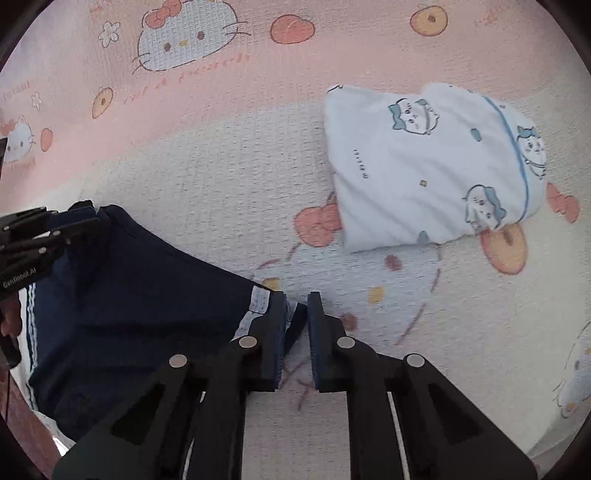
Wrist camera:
Q1. Give an estimate of the distance between point (235, 368) and point (205, 100). I need it in cm. Tell me briefly.
A1. The real-world distance between point (235, 368) and point (205, 100) is approximately 33.4cm.

Q2. Which sits in front relative to the camera, point (205, 100) or point (242, 357)? Tell me briefly.
A2. Between point (242, 357) and point (205, 100), the nearer to the camera turns out to be point (242, 357).

Q3. dist point (281, 253) to point (334, 377), in cm? Tell me briefly.
A3. Between point (281, 253) and point (334, 377), the distance is 12.1cm.

